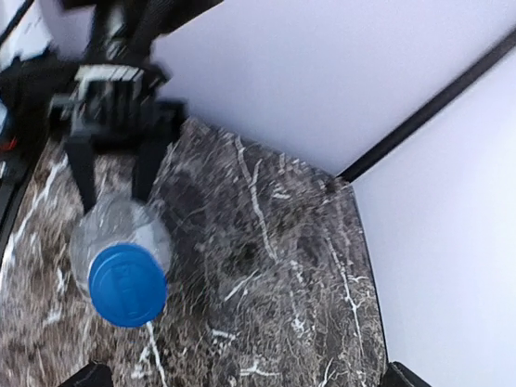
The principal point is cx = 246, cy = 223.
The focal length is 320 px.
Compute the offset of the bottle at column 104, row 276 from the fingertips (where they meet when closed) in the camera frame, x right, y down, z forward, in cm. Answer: (-5.2, -3.3, 1.3)
